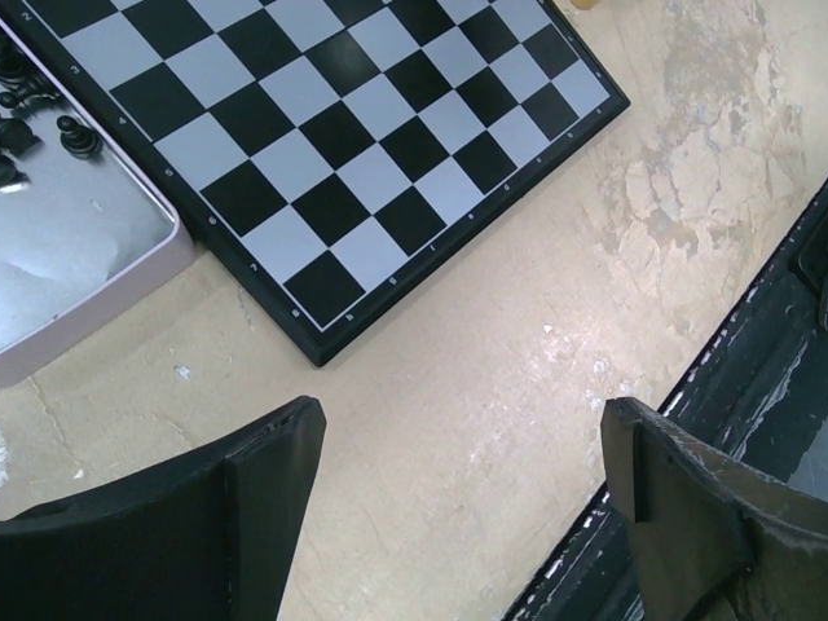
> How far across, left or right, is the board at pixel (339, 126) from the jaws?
left 8.3 centimetres
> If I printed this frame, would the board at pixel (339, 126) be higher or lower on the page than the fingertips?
higher
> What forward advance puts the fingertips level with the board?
21.2 centimetres
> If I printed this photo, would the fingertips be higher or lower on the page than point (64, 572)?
higher
